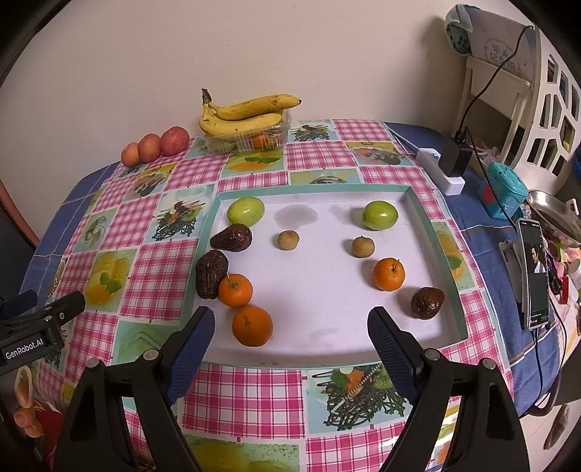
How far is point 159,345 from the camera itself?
21.4cm

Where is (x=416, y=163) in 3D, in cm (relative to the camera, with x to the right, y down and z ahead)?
(24.7, -16.7, 36.1)

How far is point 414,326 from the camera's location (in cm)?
20.4

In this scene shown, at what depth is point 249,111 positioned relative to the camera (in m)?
0.397

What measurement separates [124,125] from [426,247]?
813 millimetres

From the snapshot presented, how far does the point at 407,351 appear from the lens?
2.78 inches

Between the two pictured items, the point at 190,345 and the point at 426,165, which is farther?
the point at 426,165

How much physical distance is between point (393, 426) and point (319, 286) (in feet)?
0.572

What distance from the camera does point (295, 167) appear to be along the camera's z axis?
0.371 m

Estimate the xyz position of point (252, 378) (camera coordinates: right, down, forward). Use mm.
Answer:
(-37, 127, 192)

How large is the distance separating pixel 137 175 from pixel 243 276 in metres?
0.458

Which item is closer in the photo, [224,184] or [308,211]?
[308,211]

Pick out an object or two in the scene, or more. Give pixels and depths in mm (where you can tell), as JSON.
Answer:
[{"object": "black adapter", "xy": [450, 163], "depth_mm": 293}, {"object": "stand", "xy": [510, 272]}, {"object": "metal bowl", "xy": [553, 214]}, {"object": "blue gadget", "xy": [502, 189]}, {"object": "white chair", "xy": [537, 108]}]

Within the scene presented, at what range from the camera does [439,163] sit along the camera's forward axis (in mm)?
324

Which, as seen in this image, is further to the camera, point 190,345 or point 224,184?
point 224,184

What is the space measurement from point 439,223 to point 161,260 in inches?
16.60

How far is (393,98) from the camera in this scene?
0.447 m

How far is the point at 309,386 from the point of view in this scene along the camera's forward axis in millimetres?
184
